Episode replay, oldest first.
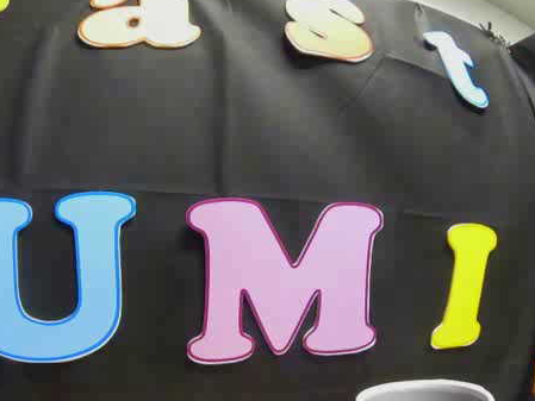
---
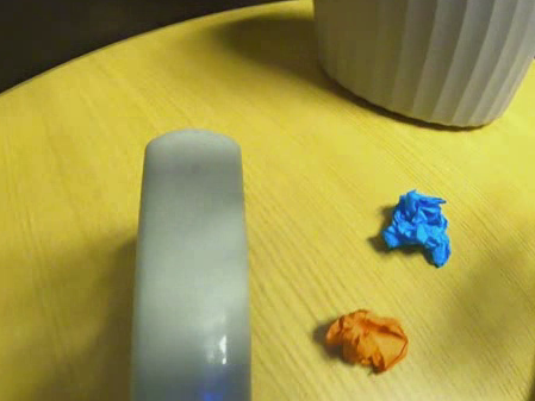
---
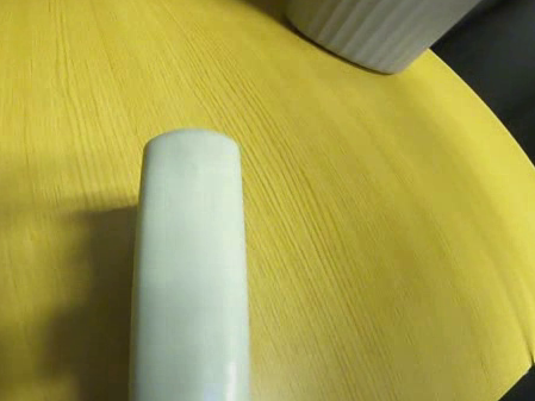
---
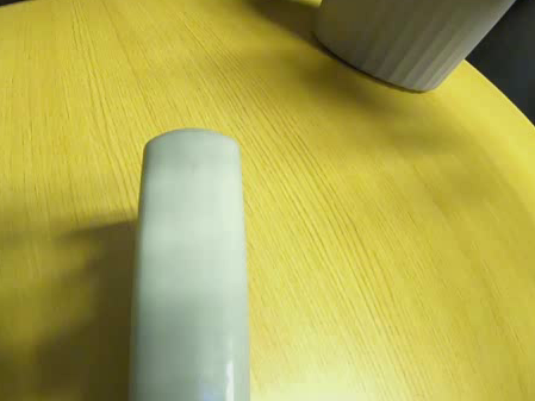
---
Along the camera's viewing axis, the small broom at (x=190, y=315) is 10cm out.
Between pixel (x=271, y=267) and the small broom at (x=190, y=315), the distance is 12cm.
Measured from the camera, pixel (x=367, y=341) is 22cm away.
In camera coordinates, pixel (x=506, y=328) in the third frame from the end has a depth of 17cm.
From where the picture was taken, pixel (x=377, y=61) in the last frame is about 36cm away.
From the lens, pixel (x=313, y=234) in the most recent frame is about 24cm away.
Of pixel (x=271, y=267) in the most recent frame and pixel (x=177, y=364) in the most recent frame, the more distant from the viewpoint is pixel (x=271, y=267) in the most recent frame.
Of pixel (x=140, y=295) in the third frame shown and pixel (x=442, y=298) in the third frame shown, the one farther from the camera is pixel (x=442, y=298) in the third frame shown.
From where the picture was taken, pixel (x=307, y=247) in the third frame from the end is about 20cm away.
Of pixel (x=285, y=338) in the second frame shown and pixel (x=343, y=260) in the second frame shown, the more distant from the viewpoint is pixel (x=343, y=260) in the second frame shown.
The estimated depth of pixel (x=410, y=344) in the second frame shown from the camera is 17cm.
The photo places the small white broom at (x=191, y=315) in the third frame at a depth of 10cm.
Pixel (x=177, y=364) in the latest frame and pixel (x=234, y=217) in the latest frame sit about 6cm from each other.
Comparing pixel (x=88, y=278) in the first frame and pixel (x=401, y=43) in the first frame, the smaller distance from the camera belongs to pixel (x=88, y=278) in the first frame.
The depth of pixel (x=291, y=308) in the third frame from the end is 18cm.
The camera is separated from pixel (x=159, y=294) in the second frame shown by 10cm.
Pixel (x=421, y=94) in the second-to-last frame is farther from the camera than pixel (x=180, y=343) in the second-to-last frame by 34cm.
